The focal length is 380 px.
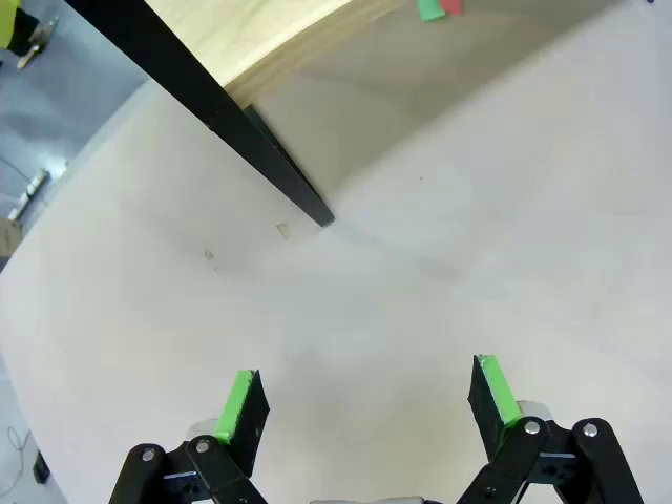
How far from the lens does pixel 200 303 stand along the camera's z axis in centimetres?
26.2

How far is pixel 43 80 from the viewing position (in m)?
1.675

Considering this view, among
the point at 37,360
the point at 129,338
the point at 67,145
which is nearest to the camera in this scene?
the point at 129,338

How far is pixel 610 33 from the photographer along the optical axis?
228 millimetres

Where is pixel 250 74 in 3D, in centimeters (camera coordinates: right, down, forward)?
(-2.5, -5.2, 9.7)

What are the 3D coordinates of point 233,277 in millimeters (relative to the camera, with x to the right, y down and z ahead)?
(-75, 14, 260)

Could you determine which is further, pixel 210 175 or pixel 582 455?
pixel 210 175

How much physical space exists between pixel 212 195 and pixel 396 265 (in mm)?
144

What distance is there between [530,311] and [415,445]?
114 millimetres

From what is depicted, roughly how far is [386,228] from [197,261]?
0.138 m

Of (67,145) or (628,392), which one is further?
(67,145)

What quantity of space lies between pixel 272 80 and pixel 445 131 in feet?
0.564

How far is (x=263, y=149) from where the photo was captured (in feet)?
0.430

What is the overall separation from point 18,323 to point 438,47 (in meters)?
0.488

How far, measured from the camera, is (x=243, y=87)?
10.0 cm

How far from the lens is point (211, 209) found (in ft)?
0.886

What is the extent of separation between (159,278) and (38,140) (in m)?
2.163

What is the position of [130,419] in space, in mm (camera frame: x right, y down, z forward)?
(-174, 134, 264)

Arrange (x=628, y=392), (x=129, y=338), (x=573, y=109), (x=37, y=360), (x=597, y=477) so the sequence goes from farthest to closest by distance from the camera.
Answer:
(x=37, y=360), (x=129, y=338), (x=573, y=109), (x=628, y=392), (x=597, y=477)

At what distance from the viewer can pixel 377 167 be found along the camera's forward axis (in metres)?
0.251

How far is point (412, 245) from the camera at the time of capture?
0.789 ft

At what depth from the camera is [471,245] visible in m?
0.233

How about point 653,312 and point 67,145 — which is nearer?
point 653,312
